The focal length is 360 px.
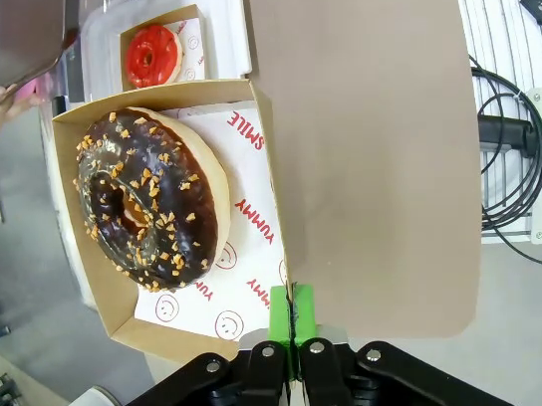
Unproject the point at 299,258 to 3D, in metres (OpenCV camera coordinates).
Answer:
(0.037, 0.073, 0.469)

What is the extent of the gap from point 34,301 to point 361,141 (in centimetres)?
327.7

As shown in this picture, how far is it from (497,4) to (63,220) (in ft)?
2.212

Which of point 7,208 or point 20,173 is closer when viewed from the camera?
point 20,173

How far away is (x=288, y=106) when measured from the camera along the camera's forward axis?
427mm

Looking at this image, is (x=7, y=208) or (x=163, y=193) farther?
(x=7, y=208)

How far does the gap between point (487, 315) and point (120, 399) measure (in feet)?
8.701

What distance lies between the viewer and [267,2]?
404 millimetres

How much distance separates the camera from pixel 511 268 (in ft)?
3.438

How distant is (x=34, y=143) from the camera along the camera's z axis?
212.3cm

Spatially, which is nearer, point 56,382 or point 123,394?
point 123,394

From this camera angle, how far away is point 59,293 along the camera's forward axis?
2390 mm

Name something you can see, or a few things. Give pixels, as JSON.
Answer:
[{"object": "cardboard box", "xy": [115, 288]}, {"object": "nut-topped chocolate donut", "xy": [147, 199]}]

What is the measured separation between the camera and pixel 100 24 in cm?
50.4

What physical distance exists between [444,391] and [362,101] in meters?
0.362

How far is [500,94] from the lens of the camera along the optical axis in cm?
43.1

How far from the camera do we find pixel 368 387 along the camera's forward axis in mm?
93

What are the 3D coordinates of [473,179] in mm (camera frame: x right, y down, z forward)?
(230, -26, 365)
